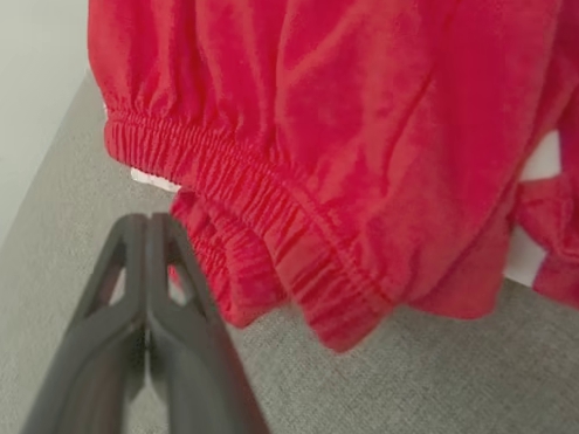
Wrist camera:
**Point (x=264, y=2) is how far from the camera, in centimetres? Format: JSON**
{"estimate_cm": 14.5}

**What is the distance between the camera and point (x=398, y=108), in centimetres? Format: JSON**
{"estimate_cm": 13.6}

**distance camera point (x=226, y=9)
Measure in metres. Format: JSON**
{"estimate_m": 0.150}

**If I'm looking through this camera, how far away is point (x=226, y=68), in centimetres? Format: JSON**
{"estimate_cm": 15.7}

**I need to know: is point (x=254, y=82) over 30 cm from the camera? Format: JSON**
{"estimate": false}

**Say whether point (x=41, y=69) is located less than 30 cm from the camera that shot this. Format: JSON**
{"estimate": false}

